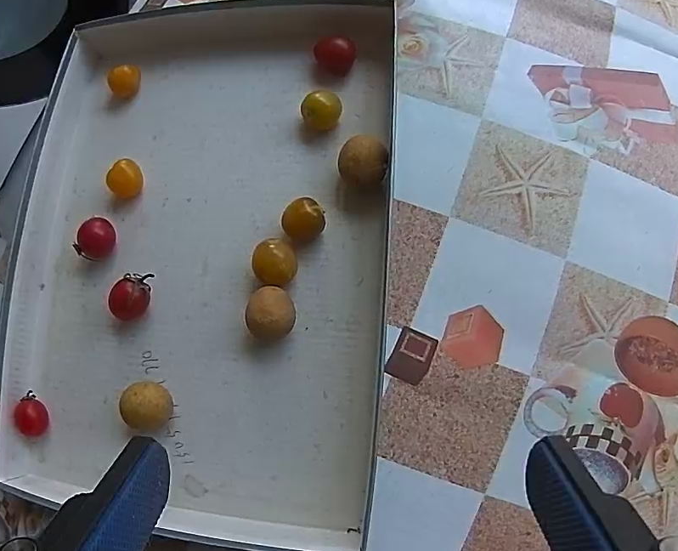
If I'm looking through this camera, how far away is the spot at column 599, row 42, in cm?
28.3 cm
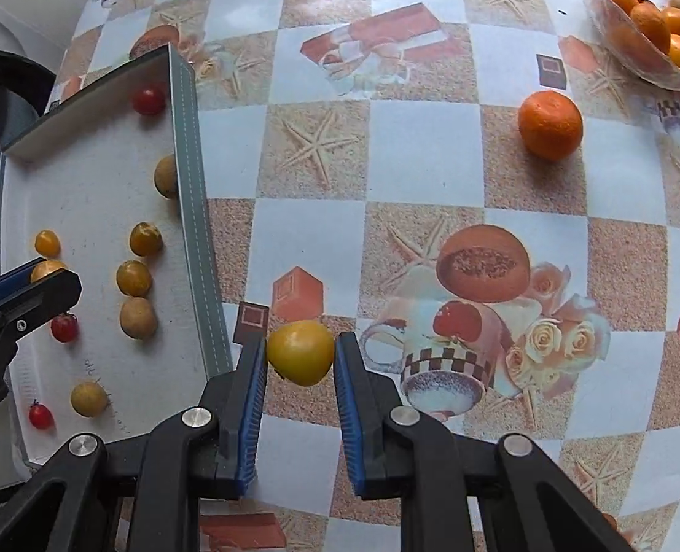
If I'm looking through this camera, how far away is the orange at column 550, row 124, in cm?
16.0 cm
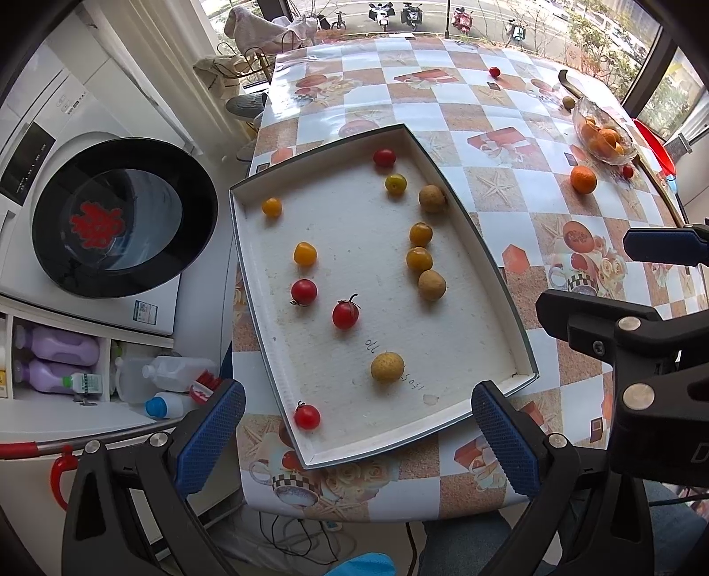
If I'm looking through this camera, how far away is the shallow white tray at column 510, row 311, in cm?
20.6 cm
